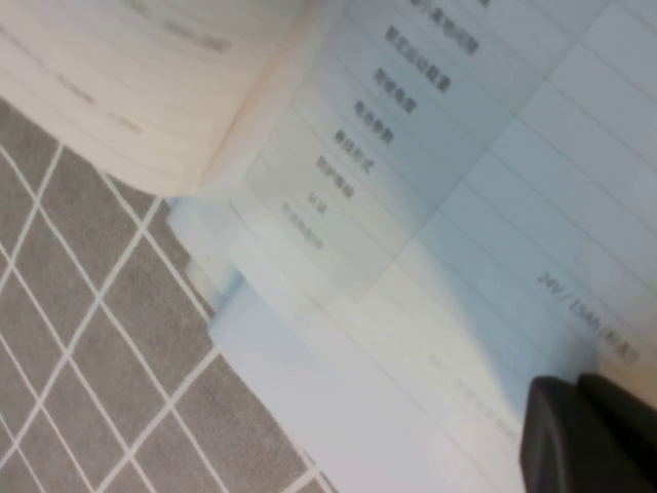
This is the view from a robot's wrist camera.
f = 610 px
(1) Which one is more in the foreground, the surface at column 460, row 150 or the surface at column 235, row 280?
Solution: surface at column 460, row 150
